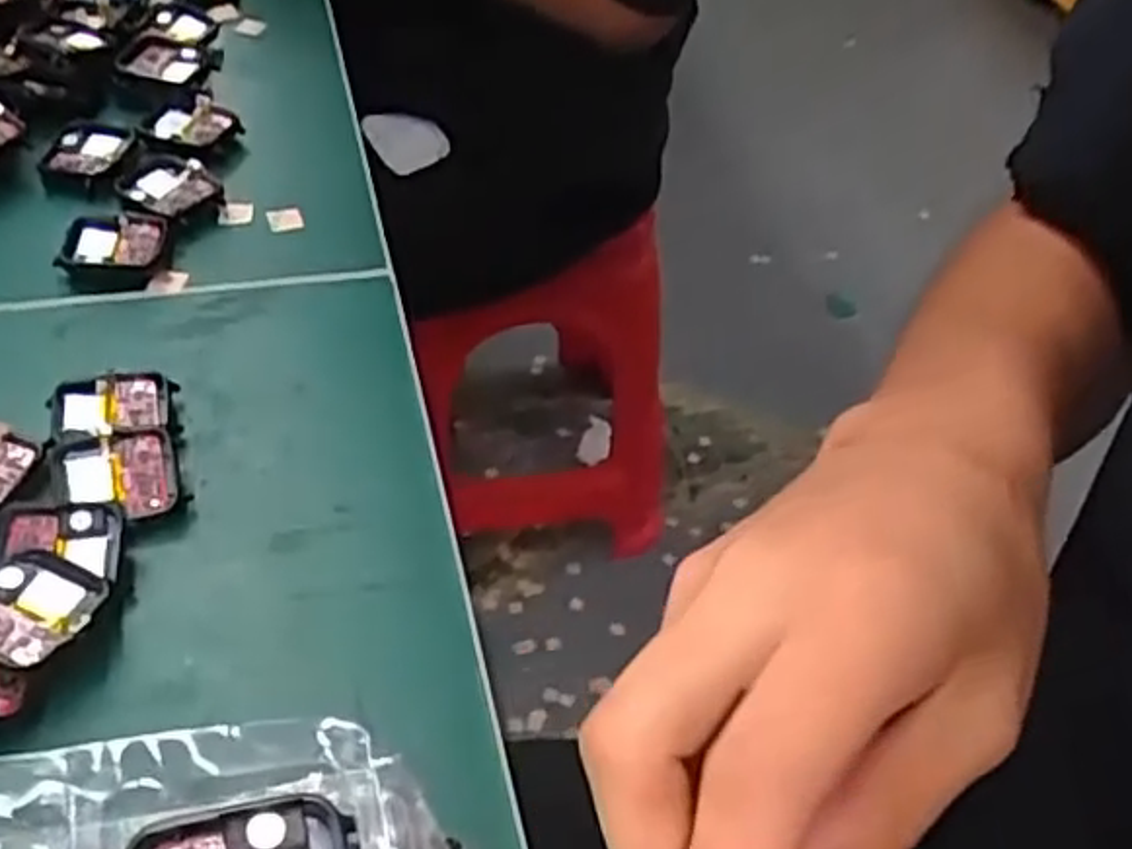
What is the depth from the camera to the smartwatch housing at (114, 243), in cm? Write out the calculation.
Opposite edges: (64, 240), (168, 244)
Physical size across the line of sight ≈ 4.6 cm
Size in pixels = √((168 − 64)² + (244 − 240)²) = 104 px
Focal length ≈ 1100 px
Distance = focal length × physical size ÷ size in pixels = 1100 × 4.6 ÷ 104 = 48.7 cm
